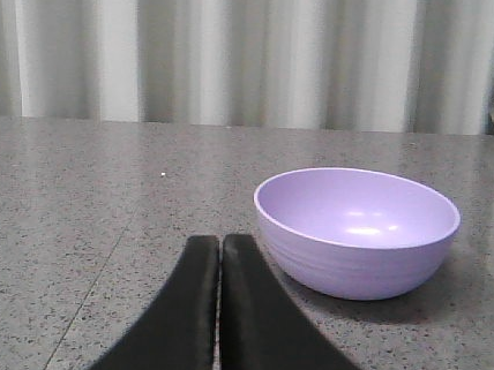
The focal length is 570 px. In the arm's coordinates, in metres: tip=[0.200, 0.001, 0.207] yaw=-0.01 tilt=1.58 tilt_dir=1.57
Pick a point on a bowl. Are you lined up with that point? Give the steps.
Bowl: pixel (354, 233)
Spot straight below the gripper: below the image
Gap right in the image ≈ 0.107 m
Gap up in the image ≈ 0.279 m
Image right, in the arm's axes = (cos(yaw), sin(yaw)) = (cos(-0.01), sin(-0.01)) = (1.000, -0.010)
Image up, in the arm's axes = (-sin(yaw), cos(yaw)) = (0.010, 1.000)
Move = gap right × image right + gap up × image up = 0.107 × (1.000, -0.010) + 0.279 × (0.010, 1.000) = (0.110, 0.278) m
New position = tip + move = (0.200, 0.001) + (0.110, 0.278) = (0.310, 0.279) m
Distance to move = √(0.110² + 0.278²) = 0.299 m
Lined up (within 0.02 m)? 0.299 ≥ 0.02, so no
